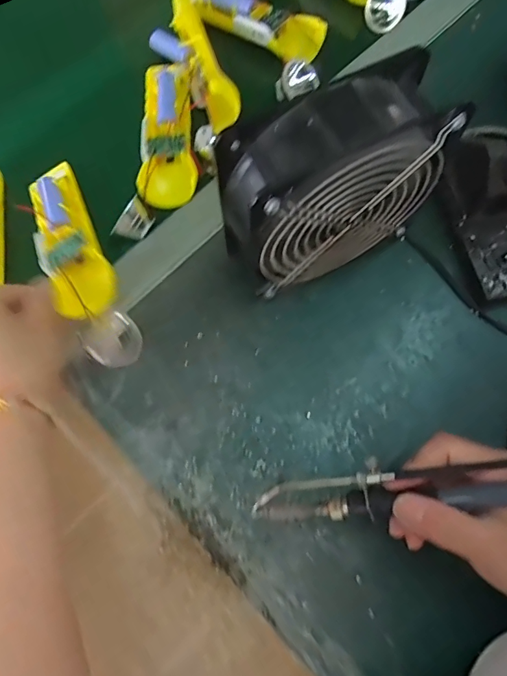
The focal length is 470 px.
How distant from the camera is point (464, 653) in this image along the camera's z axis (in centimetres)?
30.3

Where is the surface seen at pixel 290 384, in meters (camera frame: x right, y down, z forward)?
(0.029, 0.036, 0.365)

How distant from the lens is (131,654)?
0.303m

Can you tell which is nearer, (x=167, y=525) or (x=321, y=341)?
(x=167, y=525)

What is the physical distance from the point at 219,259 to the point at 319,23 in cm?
24.2

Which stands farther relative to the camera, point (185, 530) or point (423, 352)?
point (423, 352)

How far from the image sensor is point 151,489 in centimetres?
33.6

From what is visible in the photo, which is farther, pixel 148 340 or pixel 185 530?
pixel 148 340

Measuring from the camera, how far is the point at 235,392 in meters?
0.361

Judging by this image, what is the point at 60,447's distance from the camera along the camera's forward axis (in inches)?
13.39

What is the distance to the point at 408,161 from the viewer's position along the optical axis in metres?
0.281

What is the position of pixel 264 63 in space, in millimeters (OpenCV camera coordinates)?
(10, -270, 449)

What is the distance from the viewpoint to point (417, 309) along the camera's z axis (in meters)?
0.382

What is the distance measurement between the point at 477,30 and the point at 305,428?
43.2 centimetres

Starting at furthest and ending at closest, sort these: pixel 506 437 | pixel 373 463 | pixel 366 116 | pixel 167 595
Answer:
pixel 506 437, pixel 167 595, pixel 373 463, pixel 366 116

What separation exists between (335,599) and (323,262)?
0.235 m

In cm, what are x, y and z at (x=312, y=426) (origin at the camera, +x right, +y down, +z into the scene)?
(4.4, 6.6, 35.4)

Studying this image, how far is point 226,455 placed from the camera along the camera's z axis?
1.142 ft

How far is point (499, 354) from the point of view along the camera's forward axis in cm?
36.9

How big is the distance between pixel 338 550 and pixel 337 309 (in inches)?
6.96

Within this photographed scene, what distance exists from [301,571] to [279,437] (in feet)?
0.297

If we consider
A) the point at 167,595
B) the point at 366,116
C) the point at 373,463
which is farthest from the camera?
the point at 167,595

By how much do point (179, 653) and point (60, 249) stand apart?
0.952ft
